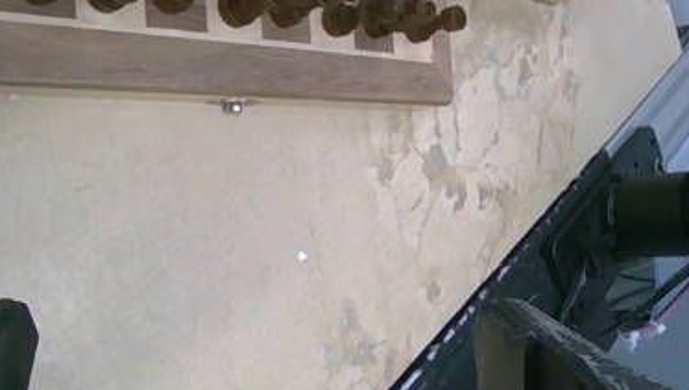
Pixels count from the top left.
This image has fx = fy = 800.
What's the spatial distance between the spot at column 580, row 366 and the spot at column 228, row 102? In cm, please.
28.0 cm.

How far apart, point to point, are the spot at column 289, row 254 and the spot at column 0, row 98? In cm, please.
16.0 cm.

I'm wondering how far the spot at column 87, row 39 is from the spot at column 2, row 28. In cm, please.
3.3 cm.

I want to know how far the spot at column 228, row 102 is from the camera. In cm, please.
36.8 cm.

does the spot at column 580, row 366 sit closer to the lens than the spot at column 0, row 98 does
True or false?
True.

